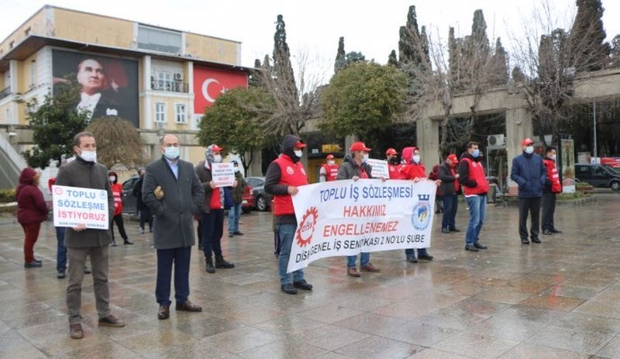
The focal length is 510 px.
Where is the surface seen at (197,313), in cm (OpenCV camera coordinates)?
(-122, 146, 555)

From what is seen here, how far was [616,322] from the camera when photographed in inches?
189

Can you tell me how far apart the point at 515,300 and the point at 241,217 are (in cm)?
1374

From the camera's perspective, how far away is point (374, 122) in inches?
959

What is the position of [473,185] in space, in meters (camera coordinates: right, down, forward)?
(2.85, 0.11, 8.90)

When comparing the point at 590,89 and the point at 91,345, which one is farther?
the point at 590,89

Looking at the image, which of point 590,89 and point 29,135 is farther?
point 29,135

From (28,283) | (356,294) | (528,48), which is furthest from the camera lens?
(528,48)

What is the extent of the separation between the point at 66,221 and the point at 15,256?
6812 millimetres

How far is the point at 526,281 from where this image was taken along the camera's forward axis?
663 centimetres

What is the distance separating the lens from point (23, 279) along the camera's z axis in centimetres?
786

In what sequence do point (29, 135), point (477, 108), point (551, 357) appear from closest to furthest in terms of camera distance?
point (551, 357), point (477, 108), point (29, 135)

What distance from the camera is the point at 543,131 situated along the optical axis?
2109 centimetres

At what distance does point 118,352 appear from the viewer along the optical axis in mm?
4398

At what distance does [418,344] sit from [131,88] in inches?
1777

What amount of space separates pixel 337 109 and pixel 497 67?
751cm

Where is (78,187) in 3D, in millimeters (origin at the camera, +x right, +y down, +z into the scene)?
(-2356, 79, 5211)

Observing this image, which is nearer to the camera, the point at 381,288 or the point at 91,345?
the point at 91,345

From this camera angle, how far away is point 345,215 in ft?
23.4

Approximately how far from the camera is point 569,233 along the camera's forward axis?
1132cm

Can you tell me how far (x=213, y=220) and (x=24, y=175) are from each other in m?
3.52

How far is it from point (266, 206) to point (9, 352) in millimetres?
16380

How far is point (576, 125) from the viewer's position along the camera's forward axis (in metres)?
38.9
